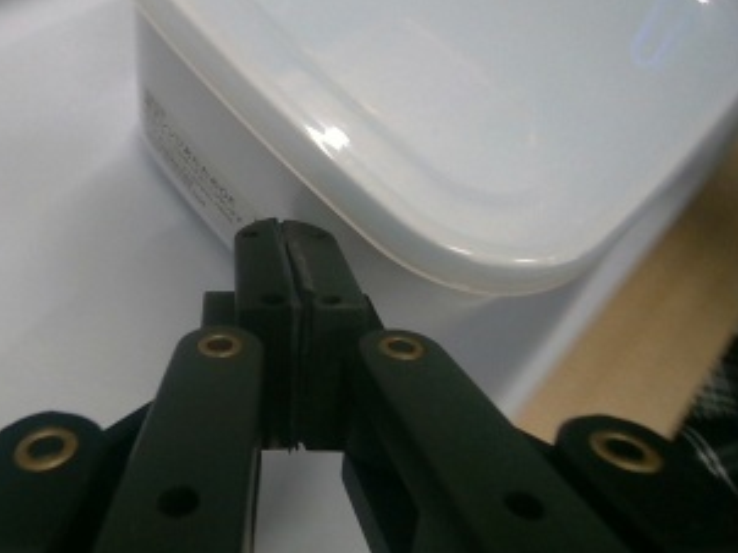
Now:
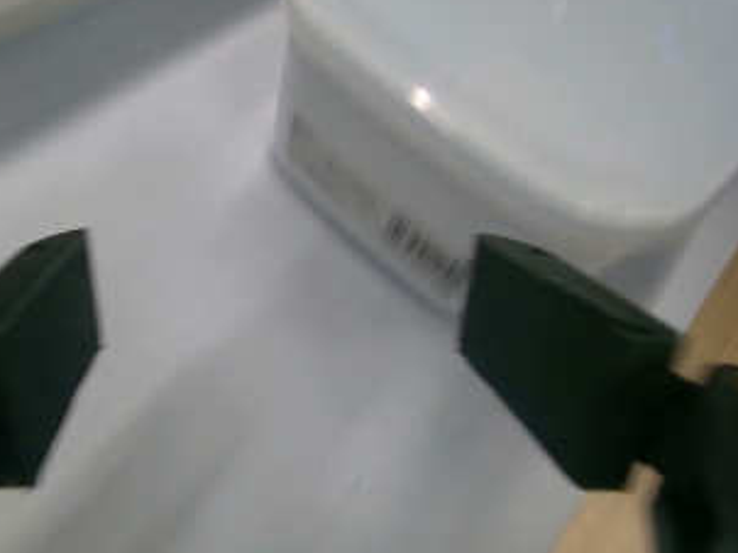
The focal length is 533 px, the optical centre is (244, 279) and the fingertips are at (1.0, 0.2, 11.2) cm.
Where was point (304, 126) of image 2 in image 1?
[157, 105]
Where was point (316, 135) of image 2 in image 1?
[169, 117]
